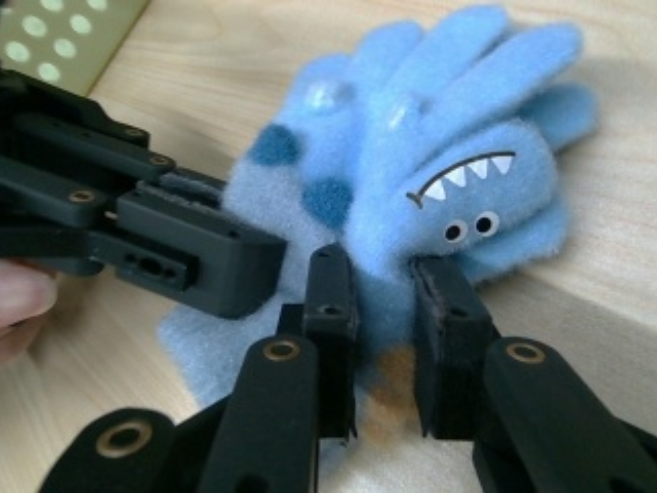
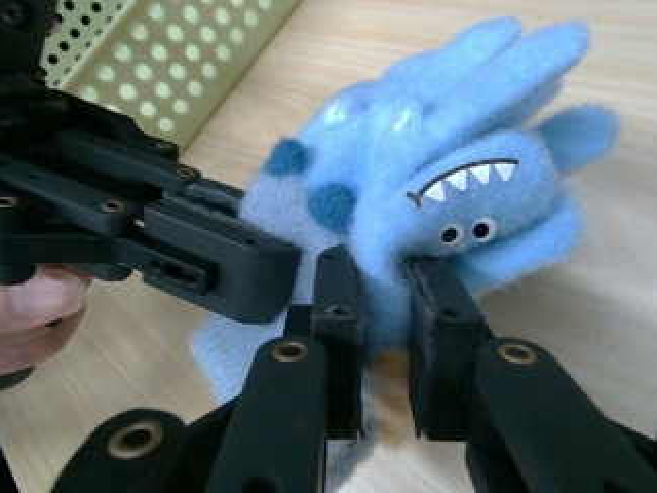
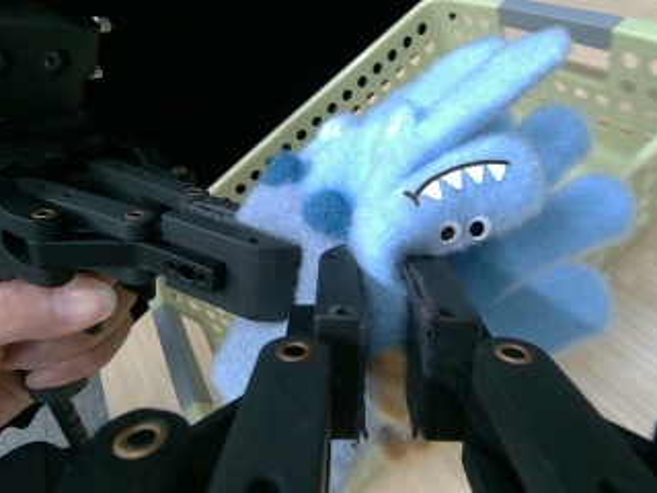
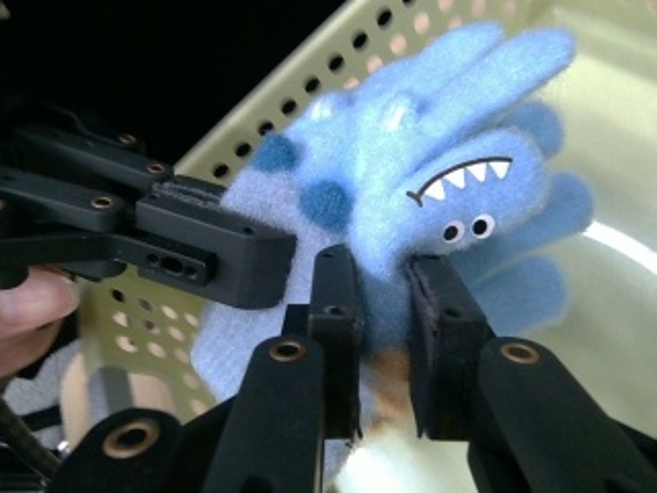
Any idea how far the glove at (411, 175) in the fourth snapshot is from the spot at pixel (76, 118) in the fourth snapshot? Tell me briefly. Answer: Best guess: 4.7 inches.
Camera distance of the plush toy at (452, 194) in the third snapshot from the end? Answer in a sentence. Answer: It's 3.3 inches away.
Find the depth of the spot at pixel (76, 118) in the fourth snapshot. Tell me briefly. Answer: Close to 6.0 inches.
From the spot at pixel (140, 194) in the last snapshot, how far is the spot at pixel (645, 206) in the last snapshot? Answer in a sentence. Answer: The distance is about 7.7 inches.
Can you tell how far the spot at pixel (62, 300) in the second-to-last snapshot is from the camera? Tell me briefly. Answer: Depth: 5.5 inches.
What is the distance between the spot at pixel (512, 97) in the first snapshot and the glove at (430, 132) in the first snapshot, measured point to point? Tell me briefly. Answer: About 0.6 inches, straight-line.
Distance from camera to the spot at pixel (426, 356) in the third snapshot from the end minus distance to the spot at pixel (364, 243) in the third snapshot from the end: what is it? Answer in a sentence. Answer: My estimate is -0.9 inches.
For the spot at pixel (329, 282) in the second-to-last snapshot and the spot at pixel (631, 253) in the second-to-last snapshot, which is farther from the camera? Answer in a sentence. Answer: I think the spot at pixel (631, 253) in the second-to-last snapshot.
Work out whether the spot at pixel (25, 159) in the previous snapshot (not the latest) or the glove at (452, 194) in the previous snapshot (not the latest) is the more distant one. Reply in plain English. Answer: the spot at pixel (25, 159) in the previous snapshot (not the latest)
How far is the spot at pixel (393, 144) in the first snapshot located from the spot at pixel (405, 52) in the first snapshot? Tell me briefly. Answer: Roughly 1.2 inches in a straight line.
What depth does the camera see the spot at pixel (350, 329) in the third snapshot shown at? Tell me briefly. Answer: Around 2.8 inches.
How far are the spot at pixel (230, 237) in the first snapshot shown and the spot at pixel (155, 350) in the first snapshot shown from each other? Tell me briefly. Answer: Roughly 3.1 inches.
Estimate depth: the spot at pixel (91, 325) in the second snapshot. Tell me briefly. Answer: Roughly 10.7 inches.
